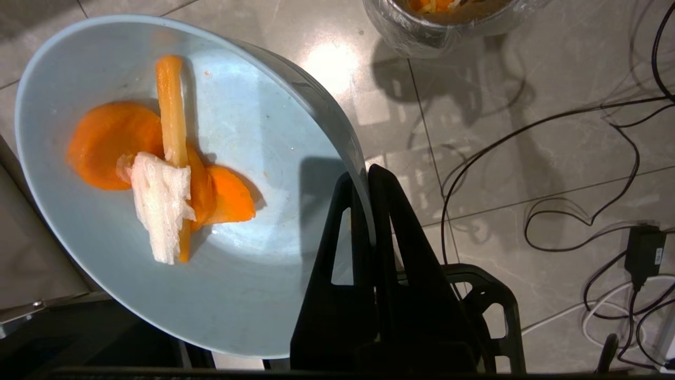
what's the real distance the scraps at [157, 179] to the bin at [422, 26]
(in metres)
0.362
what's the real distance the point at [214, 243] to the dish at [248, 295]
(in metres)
0.032
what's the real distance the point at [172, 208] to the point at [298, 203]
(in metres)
0.051
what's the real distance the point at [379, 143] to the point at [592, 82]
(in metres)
0.428
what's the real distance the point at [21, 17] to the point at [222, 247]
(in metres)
0.906
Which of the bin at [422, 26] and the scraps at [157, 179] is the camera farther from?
bin
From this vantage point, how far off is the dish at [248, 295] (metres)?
0.167
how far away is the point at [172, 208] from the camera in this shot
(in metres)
0.129
